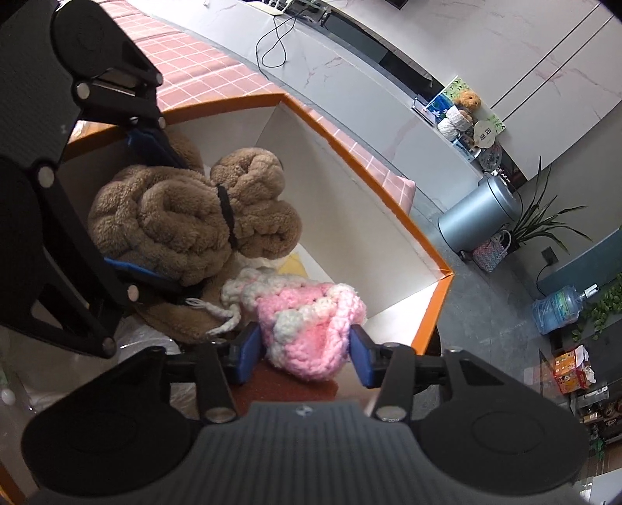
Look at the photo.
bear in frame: Yes
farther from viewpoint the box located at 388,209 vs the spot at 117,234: box located at 388,209
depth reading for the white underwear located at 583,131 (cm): No white underwear visible
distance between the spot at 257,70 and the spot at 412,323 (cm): 159.1
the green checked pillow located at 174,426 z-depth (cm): Green checked pillow not found
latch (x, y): No latch visible
